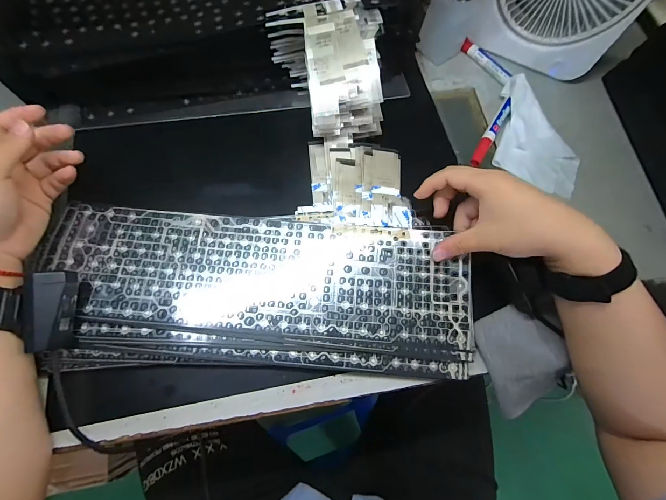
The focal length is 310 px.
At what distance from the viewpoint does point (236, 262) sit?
1.071 ft

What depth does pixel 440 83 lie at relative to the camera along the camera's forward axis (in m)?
0.465

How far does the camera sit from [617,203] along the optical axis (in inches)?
16.78

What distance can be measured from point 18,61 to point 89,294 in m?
0.276

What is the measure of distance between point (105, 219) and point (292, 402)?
0.917ft

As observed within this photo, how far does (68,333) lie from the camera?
289mm

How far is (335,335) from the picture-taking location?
308 millimetres

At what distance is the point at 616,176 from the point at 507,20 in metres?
0.272

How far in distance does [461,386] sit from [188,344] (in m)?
0.473

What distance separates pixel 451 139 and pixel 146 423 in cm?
48.2

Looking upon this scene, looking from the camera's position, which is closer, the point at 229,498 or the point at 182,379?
the point at 182,379

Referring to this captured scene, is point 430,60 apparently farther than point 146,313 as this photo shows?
Yes

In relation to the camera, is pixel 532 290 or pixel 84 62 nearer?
pixel 532 290

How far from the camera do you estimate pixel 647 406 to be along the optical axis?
0.913ft

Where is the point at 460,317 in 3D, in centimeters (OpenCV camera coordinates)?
(13.1, 6.9, 31.6)

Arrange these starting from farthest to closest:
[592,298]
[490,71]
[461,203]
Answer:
[490,71] > [461,203] > [592,298]

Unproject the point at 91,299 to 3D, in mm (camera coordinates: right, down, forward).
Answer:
(-239, 49, 306)

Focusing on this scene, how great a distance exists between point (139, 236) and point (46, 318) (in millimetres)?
106

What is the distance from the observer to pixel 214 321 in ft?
0.999

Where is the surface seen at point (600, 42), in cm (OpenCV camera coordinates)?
(35.9, -27.8, 41.6)

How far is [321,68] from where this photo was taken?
31.4cm

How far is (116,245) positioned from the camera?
0.327 metres

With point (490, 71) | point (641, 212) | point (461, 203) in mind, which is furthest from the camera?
point (490, 71)
